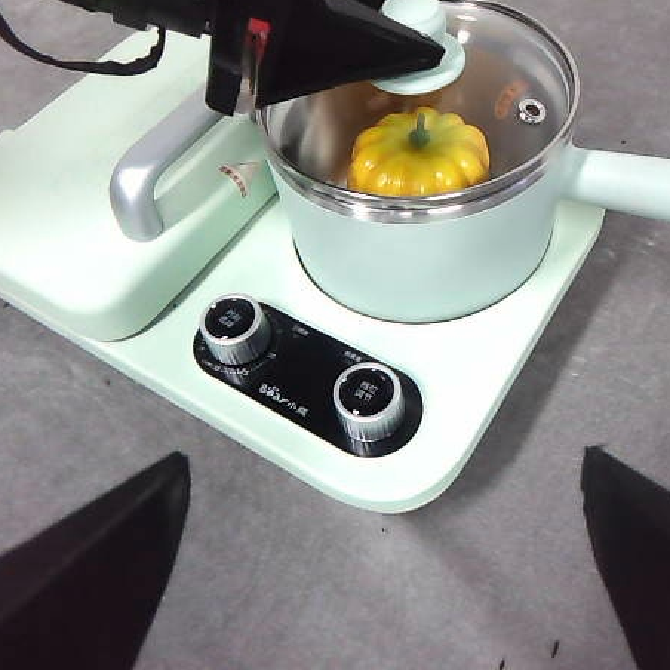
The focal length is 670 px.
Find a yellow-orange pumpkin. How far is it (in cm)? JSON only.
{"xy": [418, 156], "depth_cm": 35.7}
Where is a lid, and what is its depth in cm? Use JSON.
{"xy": [504, 70], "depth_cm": 34.5}
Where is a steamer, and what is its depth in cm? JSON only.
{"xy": [430, 263], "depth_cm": 31.8}
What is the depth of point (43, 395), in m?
0.419
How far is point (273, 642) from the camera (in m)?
0.325
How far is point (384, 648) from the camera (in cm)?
31.9
